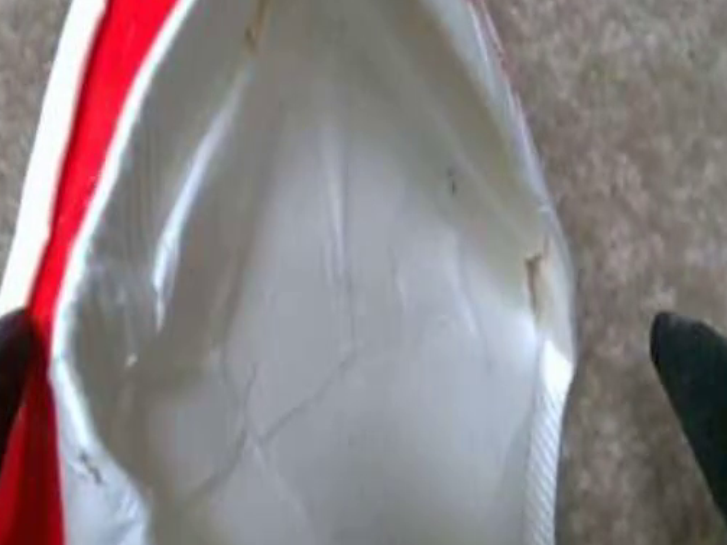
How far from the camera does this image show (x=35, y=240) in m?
0.120

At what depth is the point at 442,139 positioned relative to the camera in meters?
0.131

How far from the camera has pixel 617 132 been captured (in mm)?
149

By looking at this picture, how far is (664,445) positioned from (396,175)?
6.2 centimetres

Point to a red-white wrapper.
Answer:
(281, 385)

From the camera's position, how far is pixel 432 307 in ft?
0.421

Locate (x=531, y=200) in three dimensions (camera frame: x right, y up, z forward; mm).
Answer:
(30, 10, 133)

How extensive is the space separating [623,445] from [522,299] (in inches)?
1.10

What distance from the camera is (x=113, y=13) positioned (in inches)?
5.14

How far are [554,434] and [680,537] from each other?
0.092ft

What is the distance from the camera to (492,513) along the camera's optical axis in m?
0.121

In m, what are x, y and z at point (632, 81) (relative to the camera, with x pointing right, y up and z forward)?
(0.054, 0.029, 0.152)

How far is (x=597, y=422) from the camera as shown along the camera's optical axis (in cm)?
13.5

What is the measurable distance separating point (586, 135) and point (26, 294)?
0.110 m

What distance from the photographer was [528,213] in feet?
0.437
